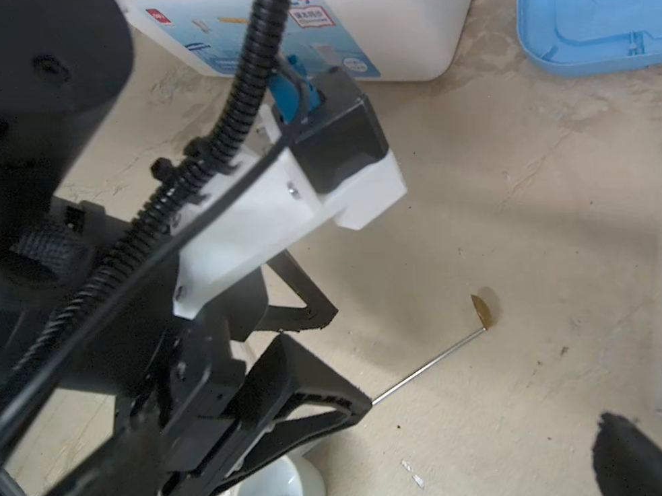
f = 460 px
After turning this image a quarter turn counterclockwise, is the thin metal rod at (481, 330) below or above the blue-printed label at (199, 16)? Format: JSON -> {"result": "above"}
Answer false or true: the blue-printed label at (199, 16) is to the right of the thin metal rod at (481, 330). Format: JSON -> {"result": "false"}
